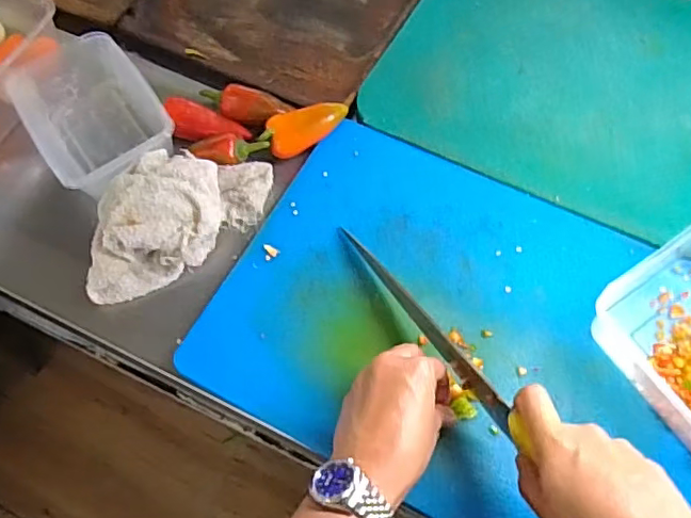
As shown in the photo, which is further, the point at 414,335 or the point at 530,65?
the point at 530,65

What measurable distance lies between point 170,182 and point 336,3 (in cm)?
31.7

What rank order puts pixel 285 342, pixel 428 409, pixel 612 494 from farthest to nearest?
pixel 285 342, pixel 428 409, pixel 612 494

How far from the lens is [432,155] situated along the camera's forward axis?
1.943 feet

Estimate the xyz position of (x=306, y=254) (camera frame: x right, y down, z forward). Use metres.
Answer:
(-0.036, -0.005, 0.556)

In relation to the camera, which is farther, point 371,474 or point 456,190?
point 456,190

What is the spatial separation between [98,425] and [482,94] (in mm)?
1096

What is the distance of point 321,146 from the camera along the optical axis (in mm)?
605

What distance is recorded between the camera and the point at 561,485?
353 millimetres

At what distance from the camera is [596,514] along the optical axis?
33.2cm

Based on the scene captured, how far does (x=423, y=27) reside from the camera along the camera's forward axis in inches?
25.72

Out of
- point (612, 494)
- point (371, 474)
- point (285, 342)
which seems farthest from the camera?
point (285, 342)

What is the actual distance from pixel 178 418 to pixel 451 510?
96.8cm

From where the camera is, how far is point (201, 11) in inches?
27.64

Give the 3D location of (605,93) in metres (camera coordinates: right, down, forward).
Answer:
(0.277, -0.177, 0.616)

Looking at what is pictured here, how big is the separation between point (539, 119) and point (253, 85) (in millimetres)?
310

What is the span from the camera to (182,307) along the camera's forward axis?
57.3 cm

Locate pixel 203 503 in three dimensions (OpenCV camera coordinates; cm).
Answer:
(-29.3, 50.3, 127.4)

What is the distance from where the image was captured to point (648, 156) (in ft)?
1.909

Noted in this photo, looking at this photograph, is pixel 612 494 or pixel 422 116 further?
pixel 422 116

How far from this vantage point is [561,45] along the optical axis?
0.643 metres

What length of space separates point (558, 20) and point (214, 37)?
0.398 m

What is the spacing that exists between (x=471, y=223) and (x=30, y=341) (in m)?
1.095
